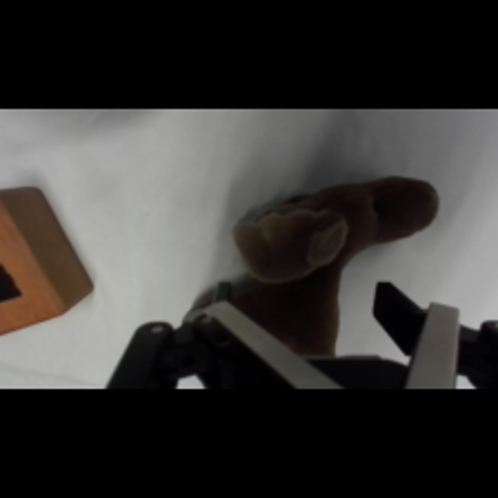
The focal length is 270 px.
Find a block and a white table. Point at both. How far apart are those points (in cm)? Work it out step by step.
Block: at (34, 261), depth ~ 17.0 cm
White table: at (145, 178), depth ~ 18.4 cm
Gap across the image ~ 8.6 cm
Depth gap = 18.4 - 17.0 = 1.4 cm
Distance = sqrt(gap across the image**2 + depth gap**2) = sqrt(8.6**2 + 1.4**2) = 8.7 cm
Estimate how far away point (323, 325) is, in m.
0.15
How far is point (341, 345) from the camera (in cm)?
21.6
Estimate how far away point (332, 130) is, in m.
0.17
